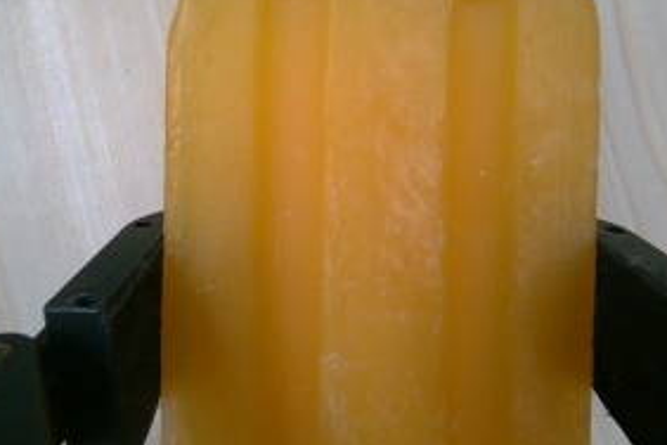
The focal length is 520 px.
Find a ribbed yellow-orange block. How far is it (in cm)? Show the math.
Pixel: (384, 107)
Edge pixels: (167, 226), (595, 233)
Size in the image = sqrt((595 - 167)^2 + (233 - 226)^2) = 428 px
True size ≈ 6.5 cm
Distance = focal length * true size / size in the image = 520 * 6.5 / 428 = 7.9 cm
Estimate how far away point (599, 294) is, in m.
0.081
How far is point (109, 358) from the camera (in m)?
0.066
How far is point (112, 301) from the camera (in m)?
0.067
